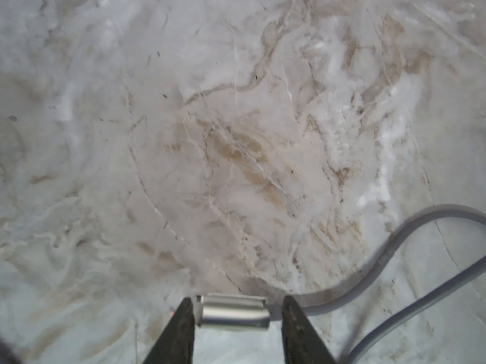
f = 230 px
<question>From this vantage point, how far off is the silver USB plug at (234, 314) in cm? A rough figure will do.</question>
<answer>~9 centimeters</answer>
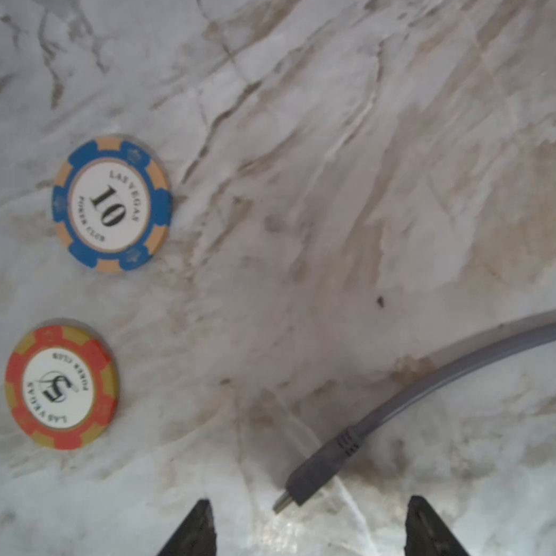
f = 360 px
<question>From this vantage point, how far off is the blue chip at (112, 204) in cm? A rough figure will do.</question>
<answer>~12 centimeters</answer>
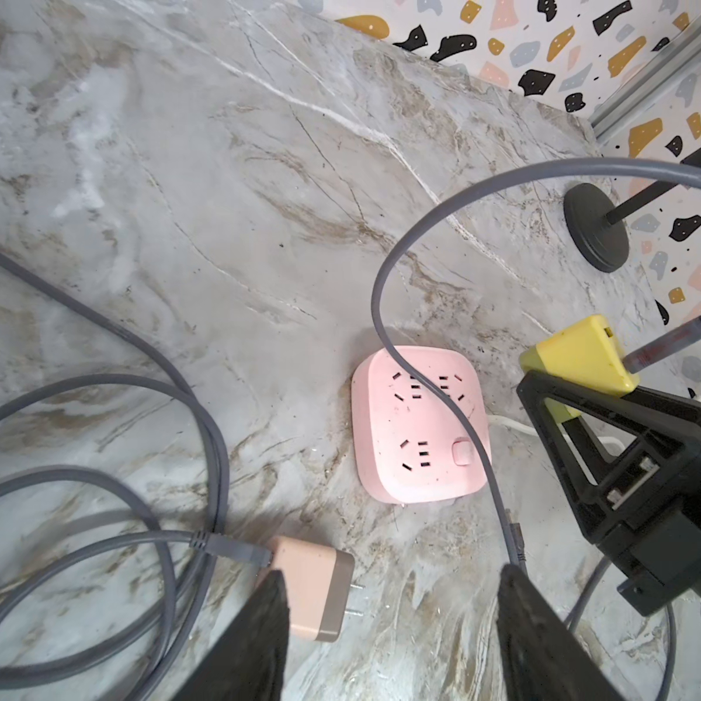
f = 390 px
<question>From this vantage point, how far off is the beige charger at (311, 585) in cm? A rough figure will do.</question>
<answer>~20 centimeters</answer>
